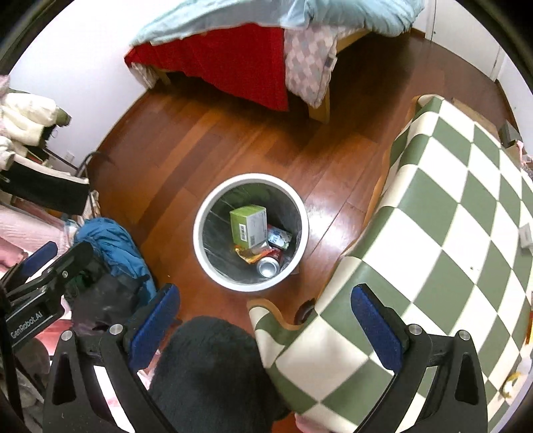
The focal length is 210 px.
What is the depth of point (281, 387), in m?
0.178
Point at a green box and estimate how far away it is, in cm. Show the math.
Pixel: (249, 220)
Opposite edges: (247, 205), (250, 248)
Span in pixels = sqrt((250 - 247)^2 + (248 - 205)^2) = 43 px
Actual span: about 10.7 cm
Depth = focal length * actual span / span in pixels = 210 * 10.7 / 43 = 52.3 cm
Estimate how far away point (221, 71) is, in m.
0.712
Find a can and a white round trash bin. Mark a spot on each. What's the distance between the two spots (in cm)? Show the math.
Can: at (267, 266), depth: about 54.5 cm
White round trash bin: at (215, 253), depth: about 48.1 cm
Gap across the image: about 13.2 cm
Depth gap = 54.5 - 48.1 = 6.4 cm
Distance = sqrt(gap across the image^2 + depth gap^2) = sqrt(13.2^2 + 6.4^2) = 14.7 cm
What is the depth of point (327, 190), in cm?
69.0
